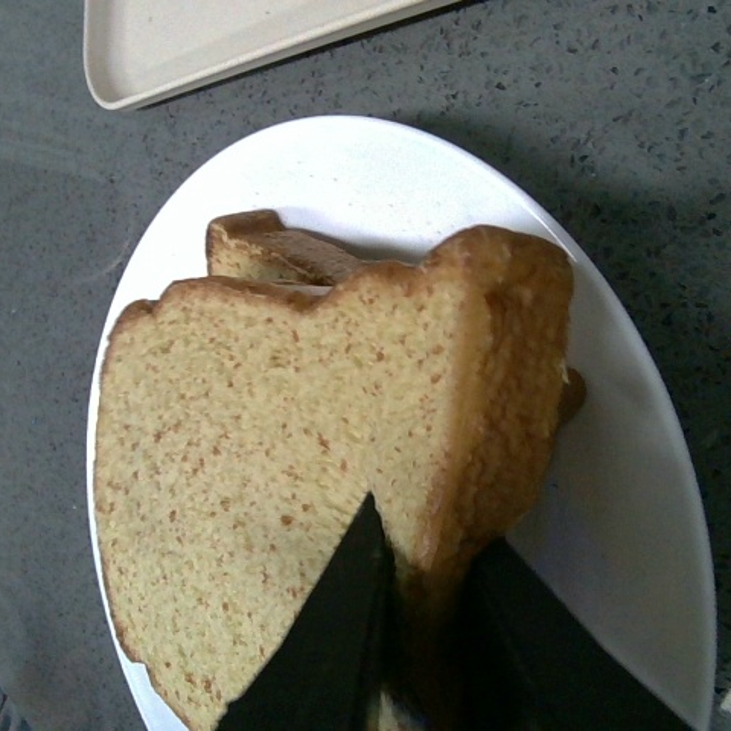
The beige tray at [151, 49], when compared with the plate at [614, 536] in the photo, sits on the left.
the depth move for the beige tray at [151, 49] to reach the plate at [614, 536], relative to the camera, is closer
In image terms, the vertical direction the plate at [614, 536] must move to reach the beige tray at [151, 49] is up.
